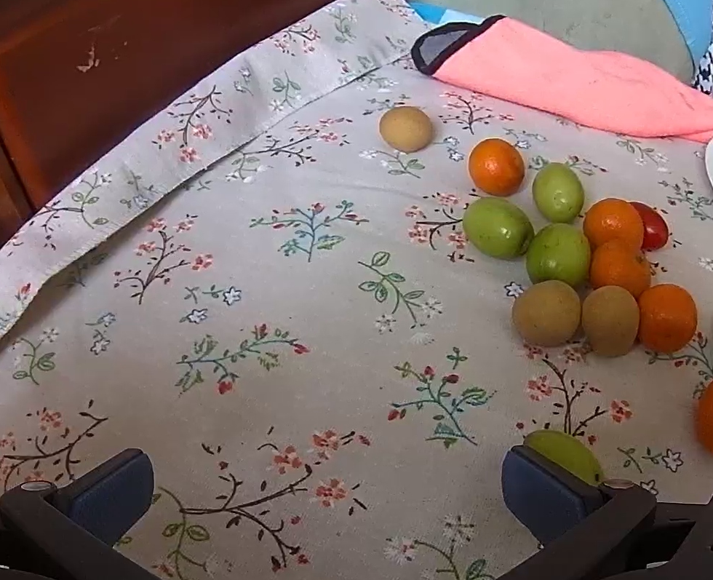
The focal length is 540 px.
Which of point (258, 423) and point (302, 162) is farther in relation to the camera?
point (302, 162)

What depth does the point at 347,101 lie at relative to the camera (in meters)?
0.366

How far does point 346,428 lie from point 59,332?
14.7 centimetres

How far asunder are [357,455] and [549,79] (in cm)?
29.8

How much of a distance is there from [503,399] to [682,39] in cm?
42.5

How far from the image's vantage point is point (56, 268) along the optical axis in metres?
0.234

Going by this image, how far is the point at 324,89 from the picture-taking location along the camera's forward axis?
14.92 inches

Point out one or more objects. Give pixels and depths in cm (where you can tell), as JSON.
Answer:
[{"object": "dark wooden board", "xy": [156, 9], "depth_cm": 28.6}, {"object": "green fruit", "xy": [570, 452]}]

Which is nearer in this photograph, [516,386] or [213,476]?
[213,476]

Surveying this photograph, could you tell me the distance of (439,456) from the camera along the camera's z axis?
0.191 meters

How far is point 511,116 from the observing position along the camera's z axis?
1.146 ft

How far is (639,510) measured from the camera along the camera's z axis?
0.080 metres

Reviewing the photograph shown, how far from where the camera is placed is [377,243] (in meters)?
0.263

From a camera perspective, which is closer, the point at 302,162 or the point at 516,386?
the point at 516,386

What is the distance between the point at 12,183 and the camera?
10.37 inches

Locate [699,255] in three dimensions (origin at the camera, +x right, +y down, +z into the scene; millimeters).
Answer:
(188, -21, 256)

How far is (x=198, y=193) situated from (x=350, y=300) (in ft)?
0.396

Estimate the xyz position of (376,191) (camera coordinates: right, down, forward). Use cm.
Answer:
(1.1, -5.2, 28.7)
